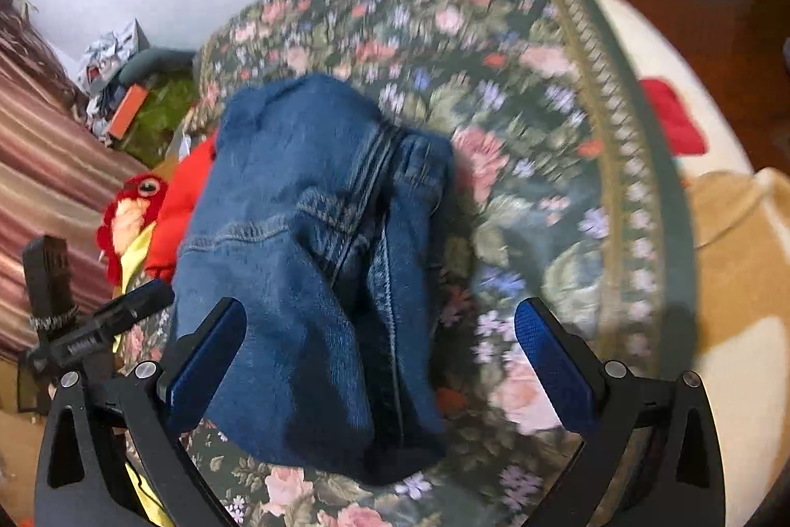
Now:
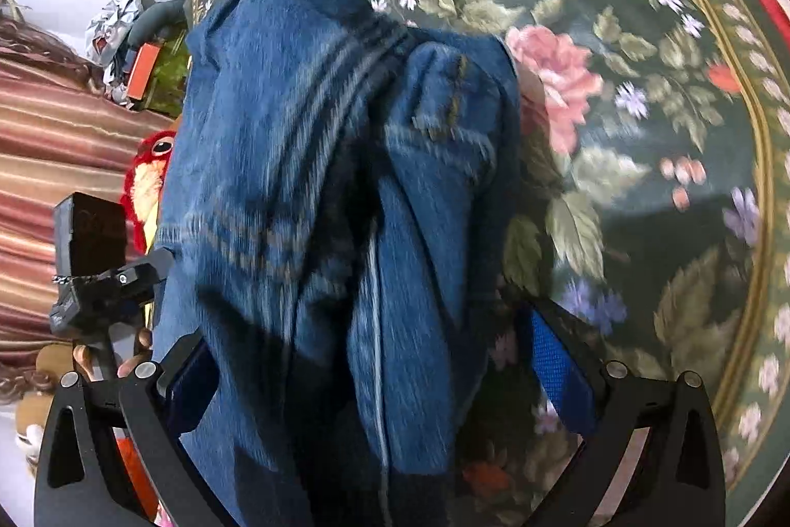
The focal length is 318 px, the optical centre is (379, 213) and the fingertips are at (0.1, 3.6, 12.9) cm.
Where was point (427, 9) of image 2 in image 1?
[408, 112]
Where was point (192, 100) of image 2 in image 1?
[232, 147]
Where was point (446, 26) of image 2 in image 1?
[418, 125]
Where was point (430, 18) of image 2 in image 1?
[409, 119]
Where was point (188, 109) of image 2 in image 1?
[228, 153]
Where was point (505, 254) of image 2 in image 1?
[447, 256]
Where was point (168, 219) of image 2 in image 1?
[198, 232]
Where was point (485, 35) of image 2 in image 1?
[440, 134]
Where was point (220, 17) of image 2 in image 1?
[278, 94]
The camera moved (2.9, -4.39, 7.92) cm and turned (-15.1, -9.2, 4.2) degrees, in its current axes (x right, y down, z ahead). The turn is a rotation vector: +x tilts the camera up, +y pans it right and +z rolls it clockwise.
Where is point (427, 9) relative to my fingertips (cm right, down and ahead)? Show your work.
Match in image 1: (408, 112)
Lens distortion: too large to triangulate
Depth: about 13.3 cm
Right of the camera: about 2.4 cm
Down from the camera: about -10.2 cm
Offset = (right, down, depth) - fingertips = (2.4, -10.2, 13.3) - (0.1, 3.6, 12.9) = (2.3, -13.8, 0.4) cm
Between the fingers? no
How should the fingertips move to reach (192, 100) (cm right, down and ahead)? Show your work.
Match in image 1: (232, 147)
Lens distortion: too large to triangulate
Depth: about 18.6 cm
Right of the camera: about -13.1 cm
Down from the camera: about -8.0 cm
Offset = (right, down, depth) - fingertips = (-13.1, -8.0, 18.6) - (0.1, 3.6, 12.9) = (-13.2, -11.6, 5.7) cm
Between the fingers? no
